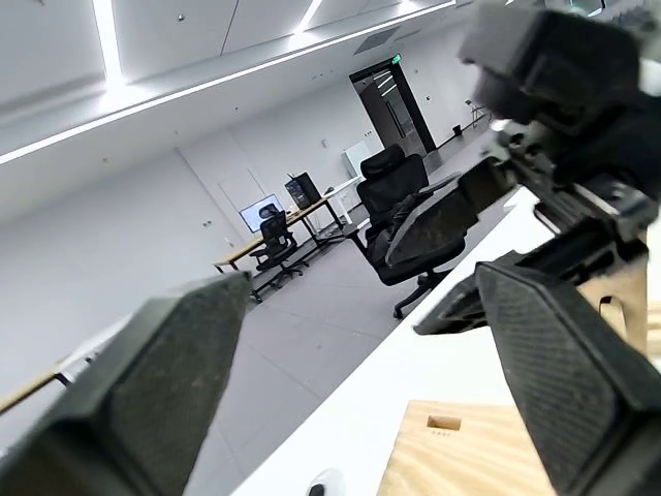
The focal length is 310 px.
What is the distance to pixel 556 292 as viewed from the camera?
6.6 centimetres

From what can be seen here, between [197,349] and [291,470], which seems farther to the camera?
[291,470]

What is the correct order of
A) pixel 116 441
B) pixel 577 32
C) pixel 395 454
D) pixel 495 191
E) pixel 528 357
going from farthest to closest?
1. pixel 395 454
2. pixel 495 191
3. pixel 577 32
4. pixel 528 357
5. pixel 116 441

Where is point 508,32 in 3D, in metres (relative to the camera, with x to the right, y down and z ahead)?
(0.073, -0.100, 0.134)

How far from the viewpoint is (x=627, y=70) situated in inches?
5.10

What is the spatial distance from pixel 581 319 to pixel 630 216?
0.403 ft

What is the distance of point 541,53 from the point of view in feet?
0.408

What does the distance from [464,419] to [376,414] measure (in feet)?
0.433

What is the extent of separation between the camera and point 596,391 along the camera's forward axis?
2.02 inches

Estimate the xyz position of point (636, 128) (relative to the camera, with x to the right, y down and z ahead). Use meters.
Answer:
(0.137, -0.062, 0.142)

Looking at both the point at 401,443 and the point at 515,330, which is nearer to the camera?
the point at 515,330

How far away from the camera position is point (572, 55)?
0.124 meters

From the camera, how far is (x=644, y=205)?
5.46 inches

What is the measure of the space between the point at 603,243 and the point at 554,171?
42mm

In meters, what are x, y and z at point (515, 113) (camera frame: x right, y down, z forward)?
(0.087, -0.073, 0.152)

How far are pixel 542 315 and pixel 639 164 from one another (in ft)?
0.457

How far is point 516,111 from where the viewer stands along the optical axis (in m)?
0.152

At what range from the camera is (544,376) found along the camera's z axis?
65 millimetres

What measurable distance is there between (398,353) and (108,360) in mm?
499

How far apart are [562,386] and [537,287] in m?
0.020

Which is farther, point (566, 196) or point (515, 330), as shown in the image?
point (566, 196)

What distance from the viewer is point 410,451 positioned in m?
0.322

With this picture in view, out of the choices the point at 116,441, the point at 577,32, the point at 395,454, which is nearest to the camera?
the point at 116,441
